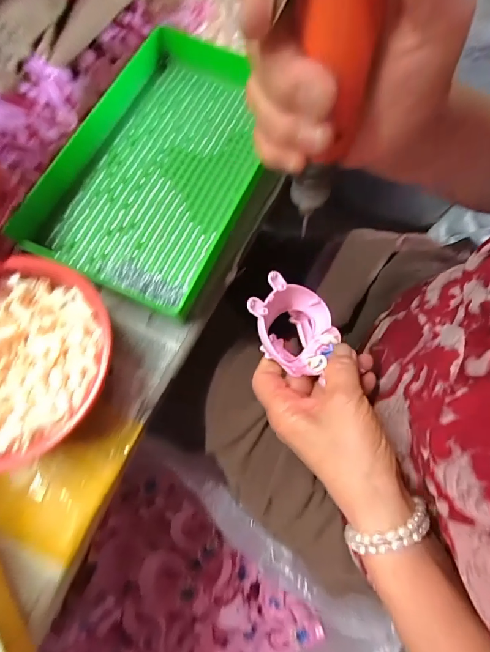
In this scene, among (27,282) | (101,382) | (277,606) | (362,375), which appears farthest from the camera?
(277,606)

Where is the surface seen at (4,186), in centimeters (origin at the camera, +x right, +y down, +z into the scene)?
(-17.7, -10.3, 27.1)

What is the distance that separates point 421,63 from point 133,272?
21.8 centimetres

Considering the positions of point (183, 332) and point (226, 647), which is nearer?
point (183, 332)

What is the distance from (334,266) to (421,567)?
344mm

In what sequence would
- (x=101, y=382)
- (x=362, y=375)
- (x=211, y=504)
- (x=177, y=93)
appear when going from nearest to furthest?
(x=101, y=382)
(x=362, y=375)
(x=177, y=93)
(x=211, y=504)

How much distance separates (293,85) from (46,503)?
0.961 feet

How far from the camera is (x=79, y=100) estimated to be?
0.324 metres

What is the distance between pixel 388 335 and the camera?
0.342m

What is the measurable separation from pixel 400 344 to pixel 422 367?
3.9 cm

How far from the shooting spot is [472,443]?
192 millimetres

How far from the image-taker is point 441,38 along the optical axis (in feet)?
0.482

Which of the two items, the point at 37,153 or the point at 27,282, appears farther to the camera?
the point at 37,153

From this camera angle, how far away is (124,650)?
19.72 inches

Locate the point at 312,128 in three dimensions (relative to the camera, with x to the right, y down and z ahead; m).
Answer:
(0.029, -0.086, 0.163)

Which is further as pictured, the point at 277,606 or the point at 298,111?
the point at 277,606

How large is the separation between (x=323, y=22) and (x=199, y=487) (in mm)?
393

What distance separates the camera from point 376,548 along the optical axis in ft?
0.699

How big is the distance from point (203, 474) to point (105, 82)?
0.392m

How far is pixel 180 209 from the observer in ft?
1.028

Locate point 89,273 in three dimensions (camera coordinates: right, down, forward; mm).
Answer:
(-123, -41, 291)

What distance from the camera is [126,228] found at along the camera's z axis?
0.306m

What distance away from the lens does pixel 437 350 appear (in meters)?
0.273
